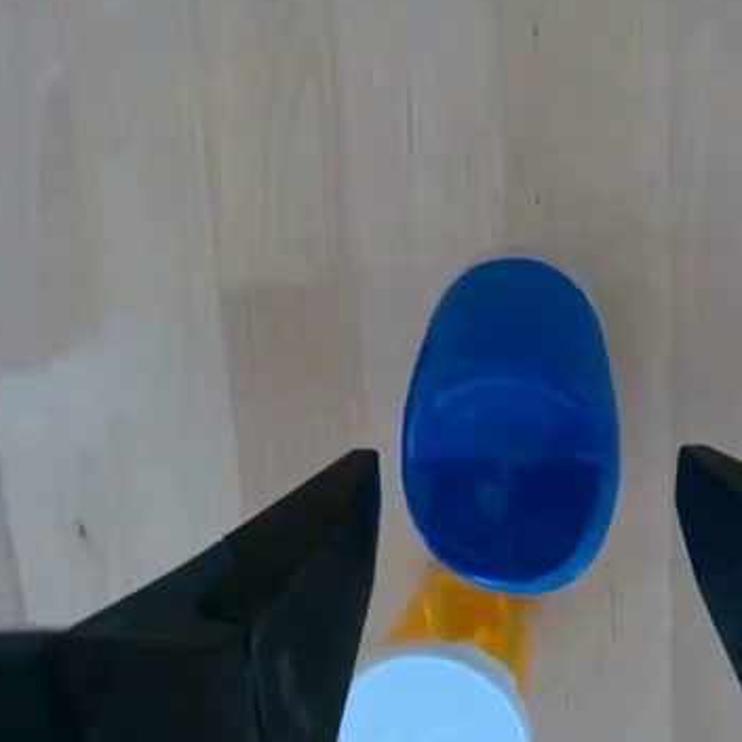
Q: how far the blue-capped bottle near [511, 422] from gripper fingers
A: 0.011 m.
